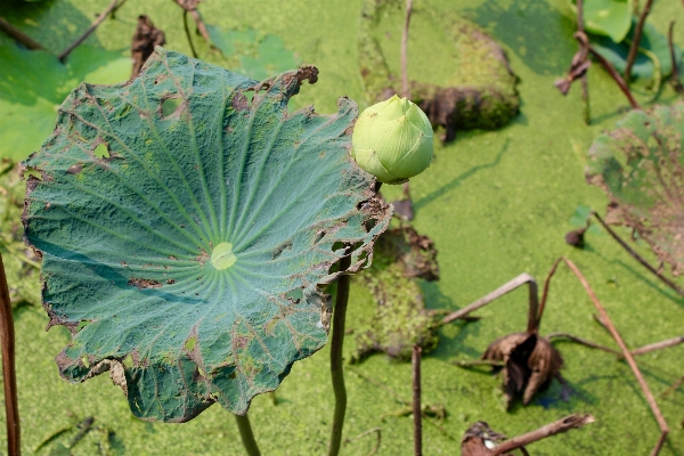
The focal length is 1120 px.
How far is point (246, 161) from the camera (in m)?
1.25
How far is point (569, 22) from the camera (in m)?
2.14
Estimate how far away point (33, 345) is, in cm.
152.9
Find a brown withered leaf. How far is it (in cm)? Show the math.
Pixel: (524, 364)
Edge pixels: (501, 338), (546, 388)
Size in the image = √((546 − 501)² + (388 − 338)²) = 67 px
Actual size ≈ 9.5 cm
Depth = focal length × actual size ÷ size in the image = 1120 × 9.5 ÷ 67 = 158.8 cm
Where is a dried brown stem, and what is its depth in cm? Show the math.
Pixel: (501, 293)
Edge pixels: (442, 319), (537, 294)
Size in the image = √((537 − 442)² + (319 − 294)²) = 98 px
Actual size ≈ 13.3 cm
Depth = focal length × actual size ÷ size in the image = 1120 × 13.3 ÷ 98 = 152.0 cm
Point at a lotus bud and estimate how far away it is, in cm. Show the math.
Pixel: (392, 140)
Edge pixels: (388, 182), (398, 97)
Size in the image = √((398 − 388)² + (182 − 97)²) = 86 px
Actual size ≈ 8.7 cm
Depth = focal length × actual size ÷ size in the image = 1120 × 8.7 ÷ 86 = 113.3 cm
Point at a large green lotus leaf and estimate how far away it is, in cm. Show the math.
Pixel: (195, 233)
Edge pixels: (130, 404), (287, 72)
Size in the image = √((287 − 130)² + (404 − 72)²) = 367 px
Actual size ≈ 39.6 cm
Depth = focal length × actual size ÷ size in the image = 1120 × 39.6 ÷ 367 = 120.9 cm
